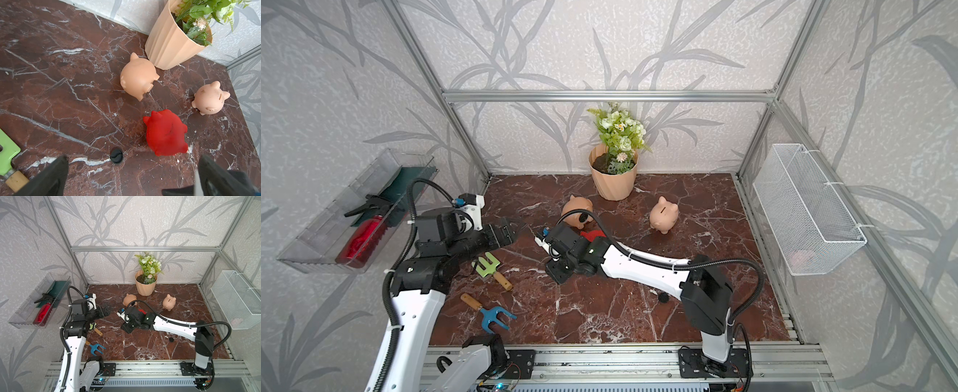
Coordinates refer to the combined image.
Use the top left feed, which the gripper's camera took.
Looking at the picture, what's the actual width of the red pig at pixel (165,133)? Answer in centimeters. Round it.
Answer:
11 cm
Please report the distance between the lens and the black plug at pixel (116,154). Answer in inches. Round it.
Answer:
14 in
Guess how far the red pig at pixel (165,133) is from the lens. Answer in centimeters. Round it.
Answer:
33 cm
